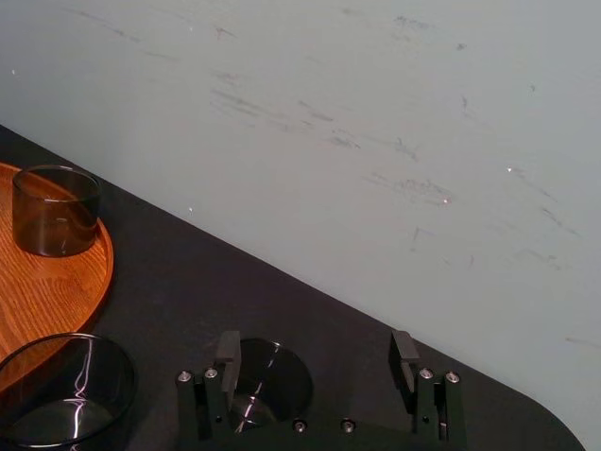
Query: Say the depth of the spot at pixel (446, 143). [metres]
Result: roughly 0.35 m
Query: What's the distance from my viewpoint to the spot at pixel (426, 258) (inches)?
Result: roughly 15 in
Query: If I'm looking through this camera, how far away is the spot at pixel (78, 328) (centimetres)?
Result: roughly 27 cm
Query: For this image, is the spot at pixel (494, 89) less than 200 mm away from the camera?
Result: no
